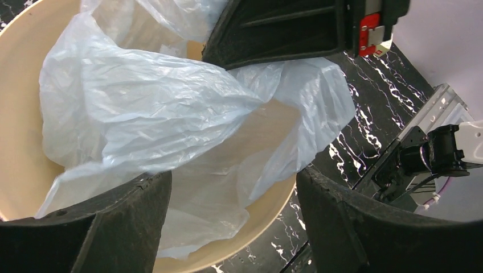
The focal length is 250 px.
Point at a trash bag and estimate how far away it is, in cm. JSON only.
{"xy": [150, 112], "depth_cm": 12.1}
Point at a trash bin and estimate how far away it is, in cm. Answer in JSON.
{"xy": [29, 172], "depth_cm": 18.5}
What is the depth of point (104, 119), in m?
0.120
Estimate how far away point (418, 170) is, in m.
0.499
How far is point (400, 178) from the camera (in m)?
0.517
